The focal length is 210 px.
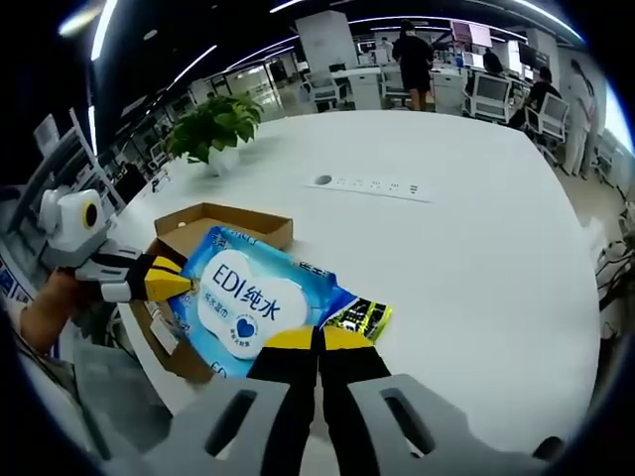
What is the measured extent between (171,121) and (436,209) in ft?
23.444

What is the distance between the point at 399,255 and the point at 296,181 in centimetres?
33.2

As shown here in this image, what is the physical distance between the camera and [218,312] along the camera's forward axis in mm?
150

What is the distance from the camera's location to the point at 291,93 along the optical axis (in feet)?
14.700

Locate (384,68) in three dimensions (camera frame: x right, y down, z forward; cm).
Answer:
(92.4, -230.5, 212.7)

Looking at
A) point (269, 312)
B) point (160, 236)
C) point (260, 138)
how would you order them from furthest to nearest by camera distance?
1. point (260, 138)
2. point (160, 236)
3. point (269, 312)

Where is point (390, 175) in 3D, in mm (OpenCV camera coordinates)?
(165, -136, 446)

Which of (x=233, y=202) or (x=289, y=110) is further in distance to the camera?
(x=289, y=110)

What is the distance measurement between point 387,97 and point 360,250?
9.692 ft

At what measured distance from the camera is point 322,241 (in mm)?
365

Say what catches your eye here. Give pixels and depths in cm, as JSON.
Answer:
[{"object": "blue wipes pack", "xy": [246, 296], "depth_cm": 15.1}, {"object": "white table", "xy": [476, 238], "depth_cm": 27.7}, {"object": "open shoe box", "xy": [220, 220], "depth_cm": 46.8}]

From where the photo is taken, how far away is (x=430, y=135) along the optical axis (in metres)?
0.543

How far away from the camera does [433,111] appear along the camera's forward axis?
82.63 inches

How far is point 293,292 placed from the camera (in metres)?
0.143

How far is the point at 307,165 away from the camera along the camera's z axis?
0.573 m

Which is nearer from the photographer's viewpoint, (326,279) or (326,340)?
(326,340)

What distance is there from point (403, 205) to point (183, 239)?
0.446 meters

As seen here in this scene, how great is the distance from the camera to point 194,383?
230 millimetres
